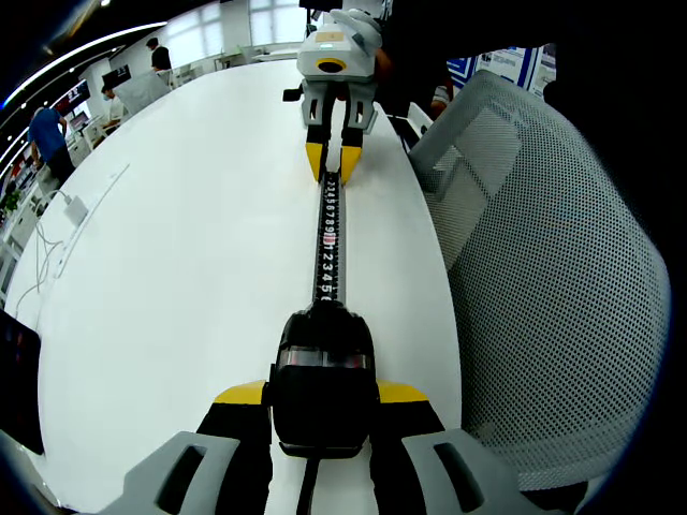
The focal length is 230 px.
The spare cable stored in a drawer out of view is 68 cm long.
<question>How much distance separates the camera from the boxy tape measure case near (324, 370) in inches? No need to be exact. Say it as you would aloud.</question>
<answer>three inches</answer>
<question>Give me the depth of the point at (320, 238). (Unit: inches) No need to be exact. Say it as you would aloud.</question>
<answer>eight inches</answer>
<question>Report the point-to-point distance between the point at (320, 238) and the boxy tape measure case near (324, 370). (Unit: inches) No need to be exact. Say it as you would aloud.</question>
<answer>six inches</answer>
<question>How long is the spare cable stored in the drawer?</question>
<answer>The spare cable is 68 cm long.</answer>
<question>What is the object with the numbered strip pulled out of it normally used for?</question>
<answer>It is normally used for measuring lengths.</answer>
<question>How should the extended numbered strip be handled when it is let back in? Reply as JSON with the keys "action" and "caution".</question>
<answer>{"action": "guide the strip back in slowly while keeping hold of its end", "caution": "do not let it snap back, and keep fingers away from its edges"}</answer>
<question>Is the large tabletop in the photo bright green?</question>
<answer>No, the tabletop is white.</answer>
